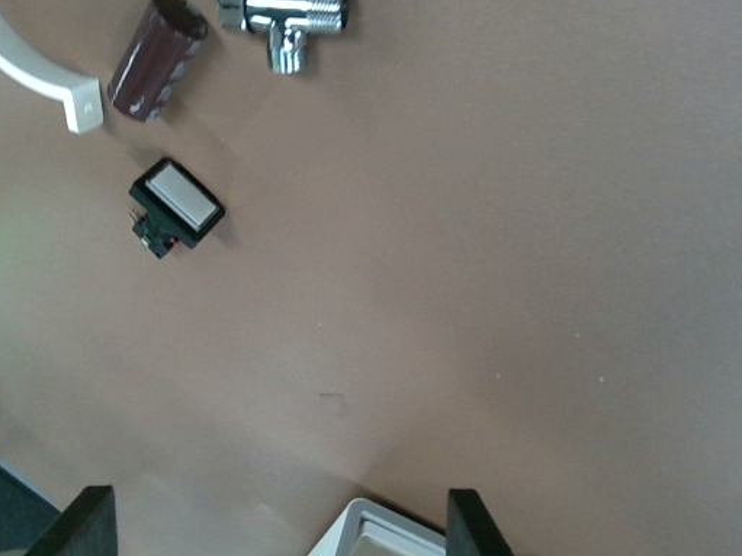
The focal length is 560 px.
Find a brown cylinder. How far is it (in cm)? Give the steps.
Position in the image: (156, 58)
Edge pixels: (129, 117), (186, 1)
Size in the image = √((186 - 129)² + (117 - 1)²) = 129 px
Physical size ≈ 6.6 cm
Distance from the camera = focal length × physical size / size in the image = 560 × 6.6 / 129 = 28.7 cm
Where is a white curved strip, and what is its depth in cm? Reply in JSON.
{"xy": [0, 54], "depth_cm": 31.1}
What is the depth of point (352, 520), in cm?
45.5
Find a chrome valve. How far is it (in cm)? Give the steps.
Position in the image: (285, 18)
Edge pixels: (221, 19), (337, 34)
Size in the image = √((337 - 221)² + (34 - 19)²) = 117 px
Physical size ≈ 5.5 cm
Distance from the camera = focal length × physical size / size in the image = 560 × 5.5 / 117 = 26.3 cm
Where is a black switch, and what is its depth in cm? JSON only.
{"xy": [177, 206], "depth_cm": 32.8}
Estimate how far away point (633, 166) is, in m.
0.259
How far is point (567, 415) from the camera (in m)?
0.360
